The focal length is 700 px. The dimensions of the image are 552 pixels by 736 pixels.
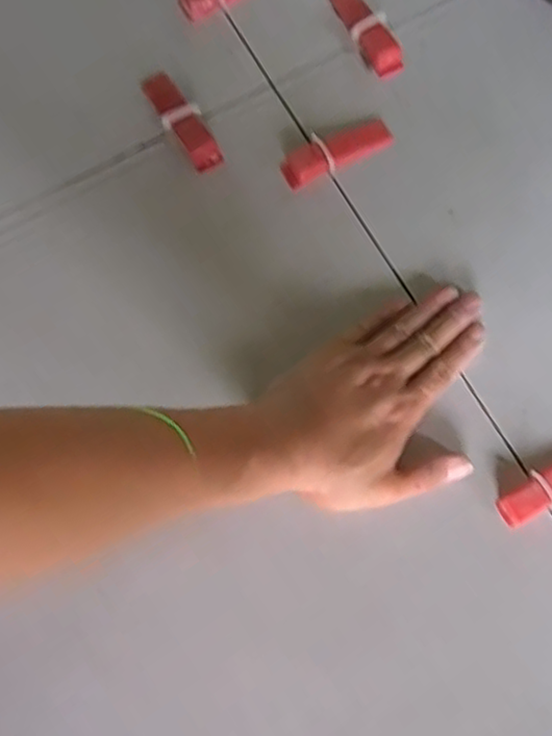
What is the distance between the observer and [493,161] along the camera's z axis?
0.55 metres

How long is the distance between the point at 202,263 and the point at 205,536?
0.22 m

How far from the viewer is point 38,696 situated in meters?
0.45

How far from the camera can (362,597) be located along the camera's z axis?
46.4cm

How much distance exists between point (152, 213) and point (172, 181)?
28 millimetres

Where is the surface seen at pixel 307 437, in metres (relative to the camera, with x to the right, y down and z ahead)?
(0.021, 0.042, 0.418)

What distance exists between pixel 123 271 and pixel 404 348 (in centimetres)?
23.2

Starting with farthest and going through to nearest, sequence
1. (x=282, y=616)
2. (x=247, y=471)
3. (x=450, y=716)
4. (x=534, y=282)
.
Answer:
(x=534, y=282), (x=282, y=616), (x=450, y=716), (x=247, y=471)

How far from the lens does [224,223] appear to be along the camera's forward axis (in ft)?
1.83

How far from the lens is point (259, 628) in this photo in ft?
1.53

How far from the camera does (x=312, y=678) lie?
45.5 centimetres

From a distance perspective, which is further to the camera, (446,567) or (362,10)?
(362,10)

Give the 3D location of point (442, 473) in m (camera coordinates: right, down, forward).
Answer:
(0.108, 0.068, 0.438)

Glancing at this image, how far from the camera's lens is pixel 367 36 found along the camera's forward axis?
1.790 ft

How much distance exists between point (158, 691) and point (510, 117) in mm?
494

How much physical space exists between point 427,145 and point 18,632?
452 mm

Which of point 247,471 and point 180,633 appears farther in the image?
point 180,633

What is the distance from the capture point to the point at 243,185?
0.55 meters

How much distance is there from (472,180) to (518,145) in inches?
1.76

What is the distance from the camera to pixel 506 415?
0.46 m

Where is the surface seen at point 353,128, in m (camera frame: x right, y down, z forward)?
(0.061, -0.179, 0.533)

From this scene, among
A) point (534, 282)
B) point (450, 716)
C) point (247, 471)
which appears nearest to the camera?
point (247, 471)
